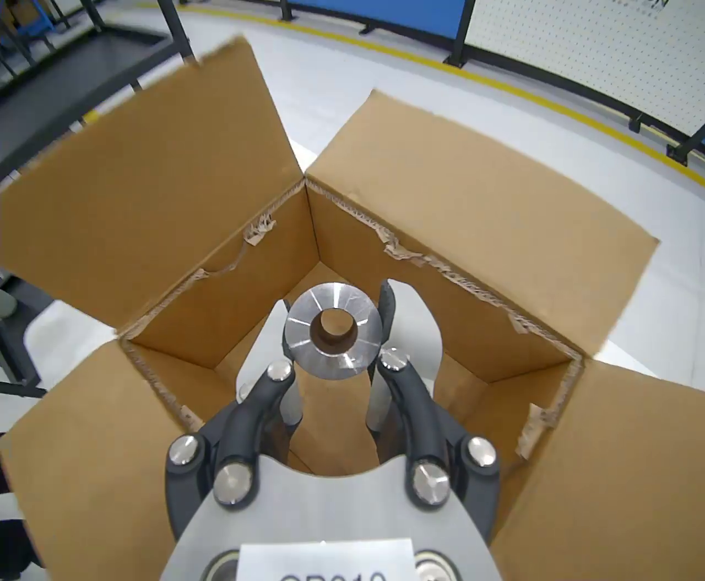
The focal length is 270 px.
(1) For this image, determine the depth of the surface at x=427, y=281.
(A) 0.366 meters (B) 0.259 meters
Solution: B
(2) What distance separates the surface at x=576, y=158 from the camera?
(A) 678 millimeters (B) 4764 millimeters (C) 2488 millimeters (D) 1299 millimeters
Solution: D
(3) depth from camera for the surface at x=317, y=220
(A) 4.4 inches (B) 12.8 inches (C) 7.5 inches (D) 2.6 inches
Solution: B
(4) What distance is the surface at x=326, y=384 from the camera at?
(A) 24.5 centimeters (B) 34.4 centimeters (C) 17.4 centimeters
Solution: B
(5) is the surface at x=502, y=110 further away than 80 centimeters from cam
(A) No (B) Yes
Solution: B
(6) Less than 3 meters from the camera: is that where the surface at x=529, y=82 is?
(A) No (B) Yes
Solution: B
